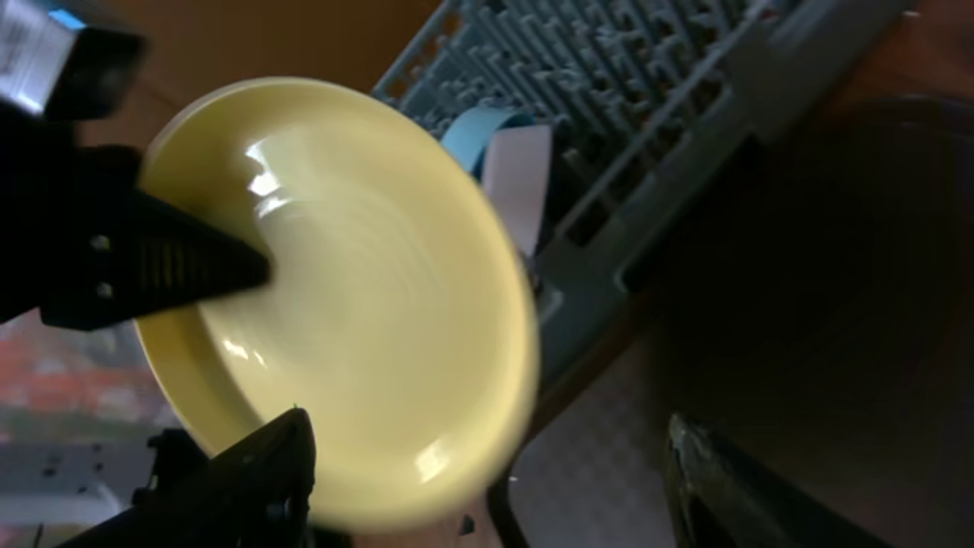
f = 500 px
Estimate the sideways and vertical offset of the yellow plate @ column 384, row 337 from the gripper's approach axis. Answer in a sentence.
In the end effector's frame, pointing the fingers straight at the yellow plate @ column 384, row 337 calls for a shift of 4.3 cm to the left and 4.4 cm down.

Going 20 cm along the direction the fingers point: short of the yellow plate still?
No.

